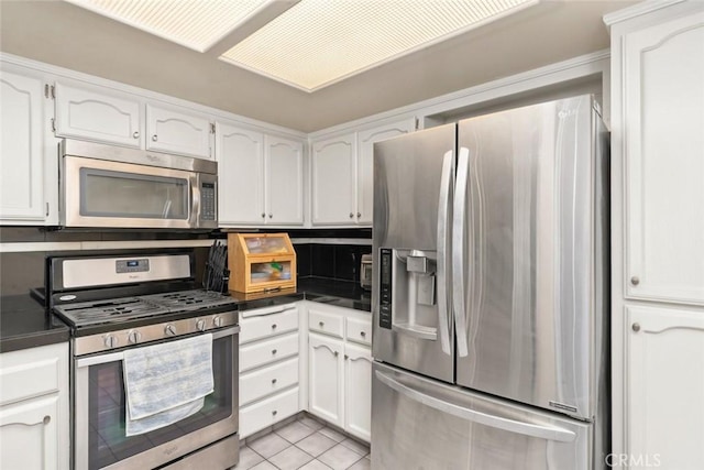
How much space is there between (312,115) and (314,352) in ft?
5.29

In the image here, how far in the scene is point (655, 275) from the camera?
1282 mm

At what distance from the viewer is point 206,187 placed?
2.23m

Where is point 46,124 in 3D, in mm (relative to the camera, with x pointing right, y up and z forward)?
(-1475, 532, 1760)

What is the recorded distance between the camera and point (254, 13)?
1.32m

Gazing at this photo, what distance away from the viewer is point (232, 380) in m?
2.04

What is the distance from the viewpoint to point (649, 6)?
1.29 metres

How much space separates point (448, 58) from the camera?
1697 mm

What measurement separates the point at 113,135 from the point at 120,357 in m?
1.15

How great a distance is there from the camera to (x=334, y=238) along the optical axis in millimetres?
3146

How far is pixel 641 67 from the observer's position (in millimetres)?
1311

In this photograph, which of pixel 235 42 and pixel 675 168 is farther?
pixel 235 42

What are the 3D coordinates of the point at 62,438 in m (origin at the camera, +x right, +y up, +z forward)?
(-1.20, -0.84, 1.51)

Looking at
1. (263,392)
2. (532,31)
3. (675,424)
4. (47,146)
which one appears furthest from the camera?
(263,392)

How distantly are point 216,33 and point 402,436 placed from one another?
75.7 inches

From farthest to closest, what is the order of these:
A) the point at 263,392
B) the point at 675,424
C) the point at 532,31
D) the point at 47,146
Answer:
the point at 263,392 > the point at 47,146 > the point at 532,31 > the point at 675,424

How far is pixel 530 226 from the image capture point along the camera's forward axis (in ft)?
4.24

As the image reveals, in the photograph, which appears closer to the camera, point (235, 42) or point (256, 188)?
point (235, 42)

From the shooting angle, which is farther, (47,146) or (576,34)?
(47,146)

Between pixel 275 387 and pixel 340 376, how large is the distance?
16.7 inches

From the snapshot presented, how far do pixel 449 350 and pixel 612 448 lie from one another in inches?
26.3

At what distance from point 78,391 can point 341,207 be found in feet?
5.97

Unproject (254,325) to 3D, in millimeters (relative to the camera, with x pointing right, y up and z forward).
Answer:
(-587, -544, 2195)
